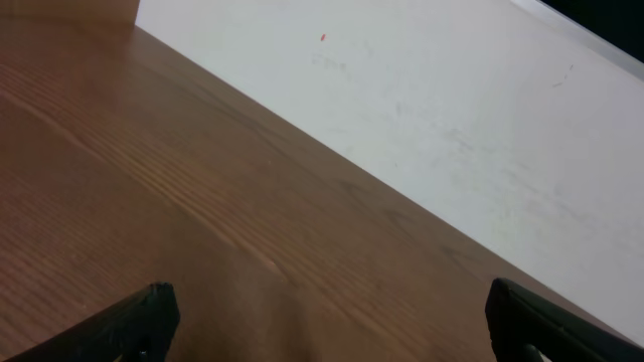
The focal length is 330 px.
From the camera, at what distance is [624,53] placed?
18.48 inches

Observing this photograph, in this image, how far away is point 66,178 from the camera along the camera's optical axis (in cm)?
29.1

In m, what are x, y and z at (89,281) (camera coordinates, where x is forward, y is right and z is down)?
(0.233, -0.170, 0.072)

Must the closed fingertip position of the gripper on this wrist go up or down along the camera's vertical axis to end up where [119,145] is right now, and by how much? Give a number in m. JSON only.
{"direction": "up", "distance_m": 0.074}

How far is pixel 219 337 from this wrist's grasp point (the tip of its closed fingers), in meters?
0.192

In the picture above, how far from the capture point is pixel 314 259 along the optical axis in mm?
368

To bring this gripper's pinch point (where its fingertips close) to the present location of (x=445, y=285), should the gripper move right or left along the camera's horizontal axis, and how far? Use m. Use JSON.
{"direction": "right", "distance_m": 0.170}

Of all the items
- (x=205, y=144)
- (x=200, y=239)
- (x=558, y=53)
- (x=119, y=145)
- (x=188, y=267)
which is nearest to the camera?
(x=188, y=267)

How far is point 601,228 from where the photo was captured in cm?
55.3

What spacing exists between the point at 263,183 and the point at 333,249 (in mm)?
128

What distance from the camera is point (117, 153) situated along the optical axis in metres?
0.347

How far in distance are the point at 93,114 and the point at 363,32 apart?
41.1cm

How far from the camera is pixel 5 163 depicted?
274 millimetres

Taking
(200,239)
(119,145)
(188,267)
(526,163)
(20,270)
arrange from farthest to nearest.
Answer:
(526,163) > (119,145) > (200,239) > (188,267) > (20,270)

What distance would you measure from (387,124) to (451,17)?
0.629ft

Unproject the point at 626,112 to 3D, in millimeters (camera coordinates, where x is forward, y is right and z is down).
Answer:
(487, 454, -105)

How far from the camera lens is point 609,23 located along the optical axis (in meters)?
0.493

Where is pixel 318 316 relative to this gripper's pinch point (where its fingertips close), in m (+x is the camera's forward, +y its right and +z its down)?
(0.214, -0.005, 0.094)

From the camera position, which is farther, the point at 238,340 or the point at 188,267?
the point at 188,267

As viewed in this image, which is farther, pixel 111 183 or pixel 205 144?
pixel 205 144

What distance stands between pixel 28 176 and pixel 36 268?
0.098 m

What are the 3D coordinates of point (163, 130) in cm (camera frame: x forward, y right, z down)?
(42.1, -20.8, -6.7)

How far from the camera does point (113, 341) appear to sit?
2.71 inches

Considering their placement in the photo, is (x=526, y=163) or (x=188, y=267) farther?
(x=526, y=163)

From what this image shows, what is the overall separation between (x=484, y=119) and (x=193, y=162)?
1.497 ft

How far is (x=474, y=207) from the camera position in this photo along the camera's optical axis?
1.967 feet

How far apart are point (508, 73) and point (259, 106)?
43.2 centimetres
